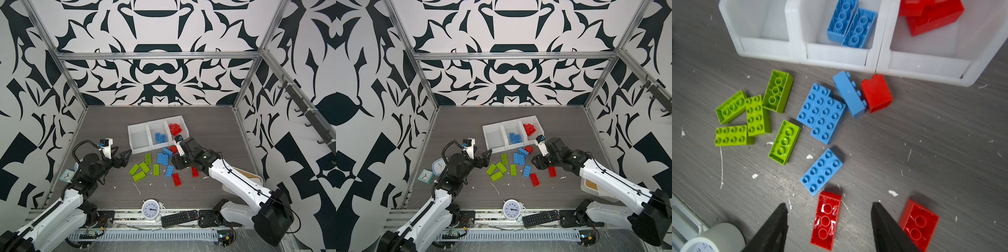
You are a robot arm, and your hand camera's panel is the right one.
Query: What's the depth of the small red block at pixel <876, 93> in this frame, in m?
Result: 0.200 m, roughly.
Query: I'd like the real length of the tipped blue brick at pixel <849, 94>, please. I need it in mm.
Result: 66 mm.
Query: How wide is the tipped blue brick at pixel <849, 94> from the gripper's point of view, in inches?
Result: It measures about 0.9 in.
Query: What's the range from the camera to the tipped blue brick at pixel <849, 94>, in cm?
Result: About 20.8 cm from the camera.
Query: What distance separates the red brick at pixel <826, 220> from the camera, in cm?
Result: Its depth is about 20.6 cm.
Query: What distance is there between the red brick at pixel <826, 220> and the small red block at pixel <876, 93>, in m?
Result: Roughly 0.183 m in a straight line.
